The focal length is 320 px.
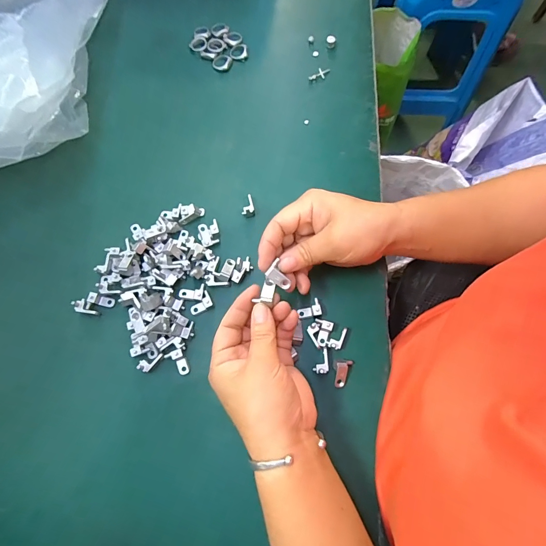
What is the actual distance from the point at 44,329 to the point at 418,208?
0.368 meters

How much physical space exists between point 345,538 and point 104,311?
277 mm

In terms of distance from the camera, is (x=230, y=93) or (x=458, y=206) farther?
(x=230, y=93)

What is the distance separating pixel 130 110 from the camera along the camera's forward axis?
0.389 meters

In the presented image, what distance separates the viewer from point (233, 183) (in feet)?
1.172

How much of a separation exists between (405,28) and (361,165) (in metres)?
0.367

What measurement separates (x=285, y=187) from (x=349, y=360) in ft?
0.634

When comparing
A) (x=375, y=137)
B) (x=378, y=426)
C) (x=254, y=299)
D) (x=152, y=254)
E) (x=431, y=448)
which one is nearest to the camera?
(x=431, y=448)

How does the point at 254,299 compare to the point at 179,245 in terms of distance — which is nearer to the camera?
the point at 254,299

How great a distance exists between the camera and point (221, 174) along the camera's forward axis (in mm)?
362

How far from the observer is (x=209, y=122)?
383 millimetres

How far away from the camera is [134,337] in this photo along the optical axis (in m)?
0.306

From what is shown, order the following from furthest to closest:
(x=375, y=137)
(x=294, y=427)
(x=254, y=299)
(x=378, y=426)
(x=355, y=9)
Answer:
1. (x=355, y=9)
2. (x=375, y=137)
3. (x=378, y=426)
4. (x=254, y=299)
5. (x=294, y=427)

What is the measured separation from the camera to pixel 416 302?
1.214ft

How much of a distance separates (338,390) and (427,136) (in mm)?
1134

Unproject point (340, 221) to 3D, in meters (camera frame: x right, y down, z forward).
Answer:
(0.054, -0.041, 0.262)

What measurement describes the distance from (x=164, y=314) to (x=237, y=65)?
320 millimetres

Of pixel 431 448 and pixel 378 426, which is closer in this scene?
pixel 431 448

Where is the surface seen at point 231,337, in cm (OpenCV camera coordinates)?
(-3.4, 5.2, 26.1)

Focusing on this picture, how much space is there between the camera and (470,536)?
0.154 m

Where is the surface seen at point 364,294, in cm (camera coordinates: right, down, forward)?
(9.0, 2.1, 32.1)

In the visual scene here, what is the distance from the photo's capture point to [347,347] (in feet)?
1.002

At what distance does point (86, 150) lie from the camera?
37.2 cm
